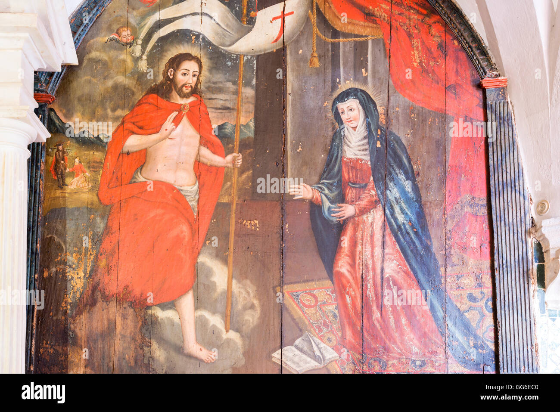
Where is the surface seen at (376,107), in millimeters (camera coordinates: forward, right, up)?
(4164, 752, 767)

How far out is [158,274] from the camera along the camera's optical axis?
3945 millimetres

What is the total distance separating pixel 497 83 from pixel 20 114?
11.2 feet

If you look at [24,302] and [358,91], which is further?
[358,91]

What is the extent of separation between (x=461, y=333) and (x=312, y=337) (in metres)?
1.10

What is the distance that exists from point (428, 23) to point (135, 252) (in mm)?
2907

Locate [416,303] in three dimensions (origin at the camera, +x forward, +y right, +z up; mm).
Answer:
(3953, 1014, -725)

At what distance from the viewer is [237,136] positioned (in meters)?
4.11

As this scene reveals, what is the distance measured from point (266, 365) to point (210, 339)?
0.45 metres

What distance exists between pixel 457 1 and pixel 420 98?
32.2 inches

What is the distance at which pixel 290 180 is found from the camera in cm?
409

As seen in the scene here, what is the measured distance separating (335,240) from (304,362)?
92 cm

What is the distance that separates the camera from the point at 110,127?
4.11 metres

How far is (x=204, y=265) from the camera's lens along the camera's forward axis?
13.0ft

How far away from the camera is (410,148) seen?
4.12 metres

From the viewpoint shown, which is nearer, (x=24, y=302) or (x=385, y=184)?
(x=24, y=302)

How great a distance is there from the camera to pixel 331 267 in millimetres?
3984

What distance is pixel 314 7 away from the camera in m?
4.27

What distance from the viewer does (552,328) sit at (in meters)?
3.86

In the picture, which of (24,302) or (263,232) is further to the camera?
(263,232)

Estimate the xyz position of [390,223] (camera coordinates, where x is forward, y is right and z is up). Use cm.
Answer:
(405, 84, -13)
